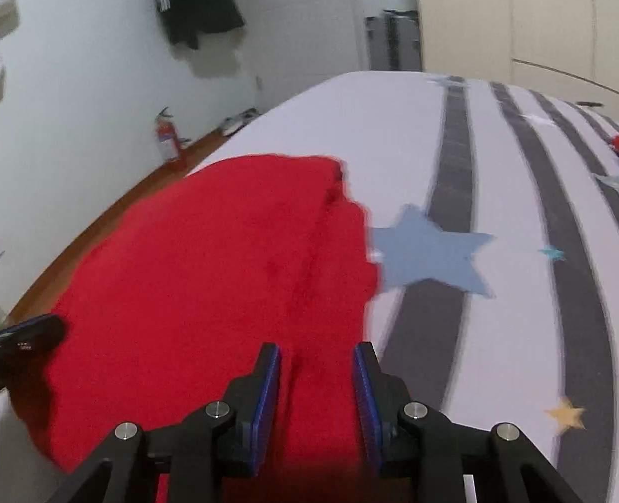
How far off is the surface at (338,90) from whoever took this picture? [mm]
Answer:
575mm
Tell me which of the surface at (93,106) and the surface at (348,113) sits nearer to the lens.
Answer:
The surface at (348,113)
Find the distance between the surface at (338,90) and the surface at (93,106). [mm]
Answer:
1291mm
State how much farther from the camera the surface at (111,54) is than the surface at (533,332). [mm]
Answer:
955mm
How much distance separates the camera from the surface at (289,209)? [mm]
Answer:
180mm
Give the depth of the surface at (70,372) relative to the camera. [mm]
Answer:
121mm
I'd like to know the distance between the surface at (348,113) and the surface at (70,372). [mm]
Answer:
463mm
